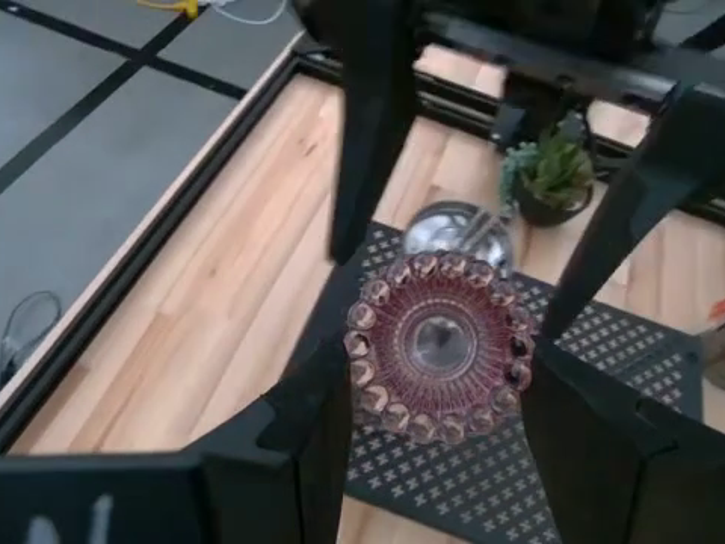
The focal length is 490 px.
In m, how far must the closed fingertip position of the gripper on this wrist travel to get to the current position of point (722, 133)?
0.088

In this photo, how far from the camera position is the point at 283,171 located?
2.090 ft

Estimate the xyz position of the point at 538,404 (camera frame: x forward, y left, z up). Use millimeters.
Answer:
(88, -33, -25)

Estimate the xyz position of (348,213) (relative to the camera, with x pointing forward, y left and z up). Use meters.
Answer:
(0.146, 0.004, 0.017)

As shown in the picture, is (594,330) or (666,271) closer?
(594,330)

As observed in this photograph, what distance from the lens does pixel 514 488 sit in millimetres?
327

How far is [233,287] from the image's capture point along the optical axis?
21.33 inches

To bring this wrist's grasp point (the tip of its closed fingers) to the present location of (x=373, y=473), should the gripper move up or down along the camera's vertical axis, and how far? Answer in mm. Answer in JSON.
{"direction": "down", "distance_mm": 115}

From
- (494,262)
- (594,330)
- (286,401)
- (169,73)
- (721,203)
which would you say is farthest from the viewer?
(169,73)

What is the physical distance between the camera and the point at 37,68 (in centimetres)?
192.3

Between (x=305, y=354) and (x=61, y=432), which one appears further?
(x=61, y=432)

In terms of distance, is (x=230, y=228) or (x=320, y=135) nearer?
(x=230, y=228)

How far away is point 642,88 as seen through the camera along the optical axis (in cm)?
13.4

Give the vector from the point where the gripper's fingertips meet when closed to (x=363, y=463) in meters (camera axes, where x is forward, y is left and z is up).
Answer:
(0.220, 0.017, -0.109)

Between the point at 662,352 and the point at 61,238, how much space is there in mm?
1642

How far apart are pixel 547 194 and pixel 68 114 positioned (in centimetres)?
183.8

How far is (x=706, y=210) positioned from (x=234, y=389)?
672 millimetres

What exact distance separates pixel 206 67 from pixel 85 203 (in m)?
0.784

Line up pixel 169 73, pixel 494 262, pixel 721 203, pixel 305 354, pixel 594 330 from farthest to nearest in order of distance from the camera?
pixel 169 73 > pixel 721 203 > pixel 594 330 > pixel 305 354 > pixel 494 262

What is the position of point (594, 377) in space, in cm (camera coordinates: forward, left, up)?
(8.0, -3.9, -1.8)

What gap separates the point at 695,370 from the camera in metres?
0.386

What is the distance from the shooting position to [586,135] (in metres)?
0.585

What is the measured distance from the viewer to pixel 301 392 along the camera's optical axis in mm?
77

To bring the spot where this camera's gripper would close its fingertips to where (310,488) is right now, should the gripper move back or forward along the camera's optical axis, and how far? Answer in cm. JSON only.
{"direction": "back", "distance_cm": 4.3}

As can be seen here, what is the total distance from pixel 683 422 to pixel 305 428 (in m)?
0.051

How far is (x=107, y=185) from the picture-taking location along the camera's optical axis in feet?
5.450

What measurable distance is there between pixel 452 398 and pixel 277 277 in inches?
18.58
